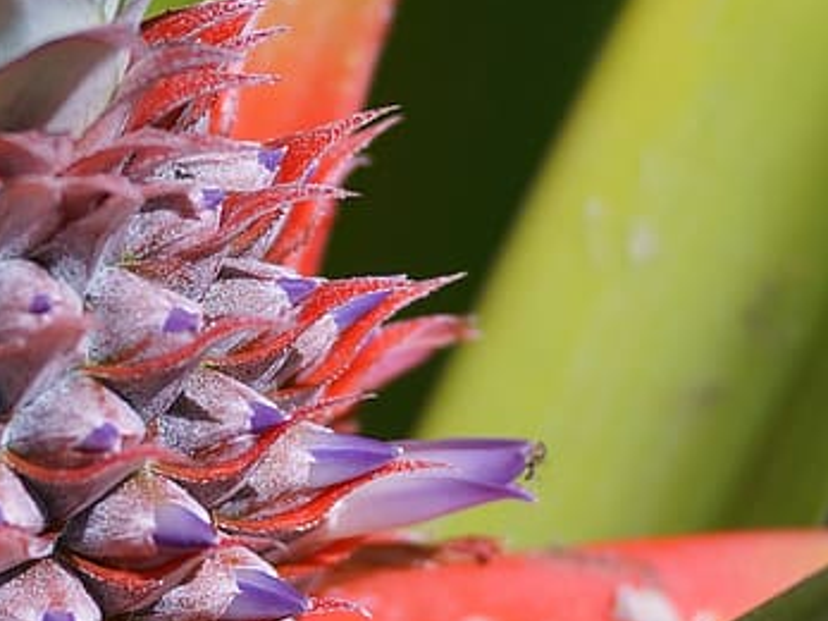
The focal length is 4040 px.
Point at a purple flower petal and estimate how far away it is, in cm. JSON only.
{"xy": [440, 483], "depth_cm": 36.7}
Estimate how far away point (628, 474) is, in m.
0.428
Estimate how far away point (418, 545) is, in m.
0.382
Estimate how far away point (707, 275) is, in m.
0.422
